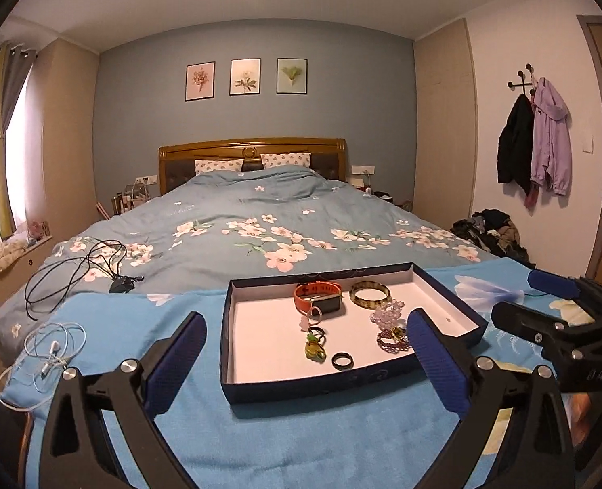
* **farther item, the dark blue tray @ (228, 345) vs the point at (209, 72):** point at (209, 72)
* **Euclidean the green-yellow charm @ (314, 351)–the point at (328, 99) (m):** 2.43
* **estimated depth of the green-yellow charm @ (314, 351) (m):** 0.24
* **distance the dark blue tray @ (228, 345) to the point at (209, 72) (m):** 2.53
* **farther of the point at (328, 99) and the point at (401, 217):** point at (328, 99)
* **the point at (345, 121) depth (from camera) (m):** 2.22
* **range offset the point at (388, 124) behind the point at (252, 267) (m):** 1.73
